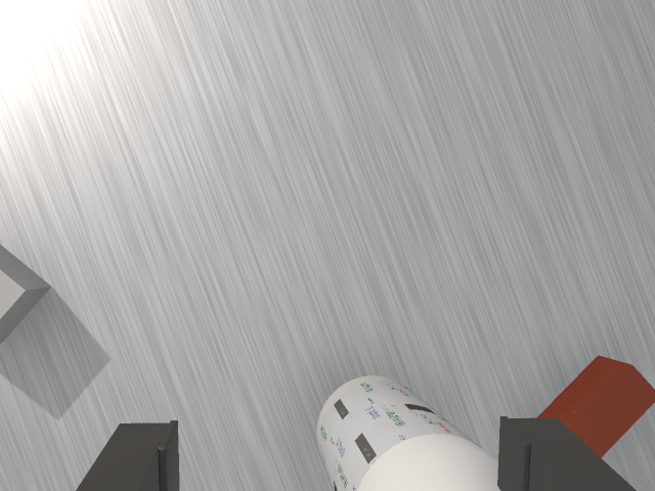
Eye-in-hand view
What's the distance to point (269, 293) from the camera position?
35.9 cm.
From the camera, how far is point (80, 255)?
34.5 cm.
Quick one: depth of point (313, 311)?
36.2 cm.
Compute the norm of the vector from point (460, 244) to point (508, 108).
8.8 cm.
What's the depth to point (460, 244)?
37.4 cm.
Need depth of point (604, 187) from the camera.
38.7 cm.
